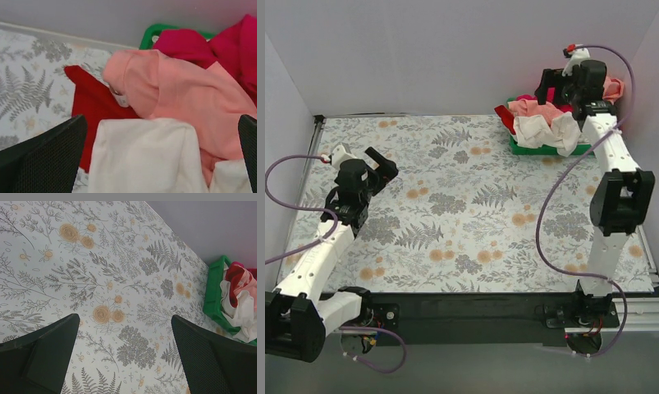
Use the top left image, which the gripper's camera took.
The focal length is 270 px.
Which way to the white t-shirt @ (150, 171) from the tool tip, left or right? Left
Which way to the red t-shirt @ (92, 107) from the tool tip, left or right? Left
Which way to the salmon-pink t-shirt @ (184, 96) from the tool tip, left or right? Right
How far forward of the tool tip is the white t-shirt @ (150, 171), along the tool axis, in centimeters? 2.8 cm
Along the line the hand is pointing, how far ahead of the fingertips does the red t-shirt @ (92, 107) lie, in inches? 3.7 in
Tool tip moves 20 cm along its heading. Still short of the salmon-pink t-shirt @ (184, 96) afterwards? No
